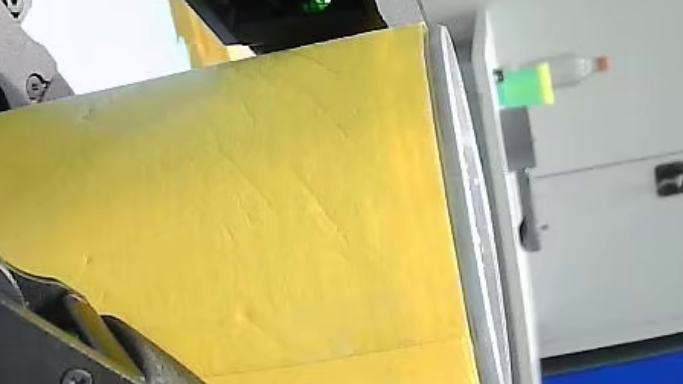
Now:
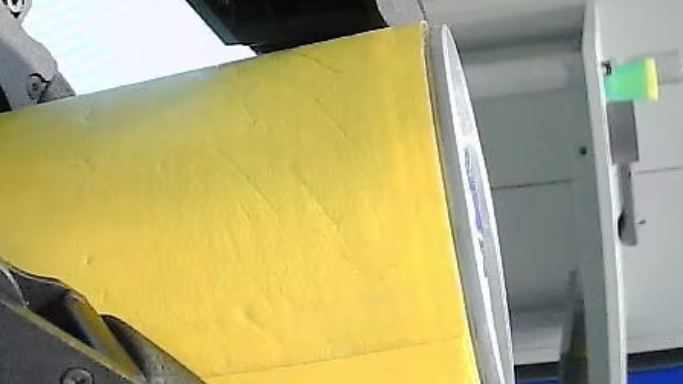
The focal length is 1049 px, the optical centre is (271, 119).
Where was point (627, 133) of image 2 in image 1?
[522, 140]
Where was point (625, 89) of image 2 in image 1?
[518, 95]
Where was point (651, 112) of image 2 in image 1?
[547, 115]
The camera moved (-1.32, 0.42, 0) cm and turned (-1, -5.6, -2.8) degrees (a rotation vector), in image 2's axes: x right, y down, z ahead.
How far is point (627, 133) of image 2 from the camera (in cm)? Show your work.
In image 1: (522, 140)
Lens distortion: too large to triangulate
Depth by eye ≈ 160.9 cm
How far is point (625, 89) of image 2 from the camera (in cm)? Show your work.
In image 1: (518, 95)
Lens distortion: too large to triangulate
Depth by eye ≈ 166.7 cm
